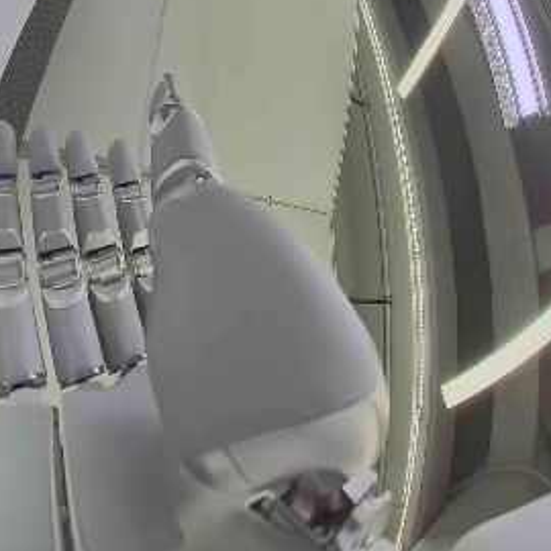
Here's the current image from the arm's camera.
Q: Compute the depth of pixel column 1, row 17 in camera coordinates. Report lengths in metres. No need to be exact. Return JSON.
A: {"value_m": 0.1}
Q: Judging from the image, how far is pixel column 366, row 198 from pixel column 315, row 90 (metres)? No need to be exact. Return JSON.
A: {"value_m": 1.2}
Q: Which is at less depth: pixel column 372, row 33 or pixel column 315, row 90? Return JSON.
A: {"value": "pixel column 315, row 90"}
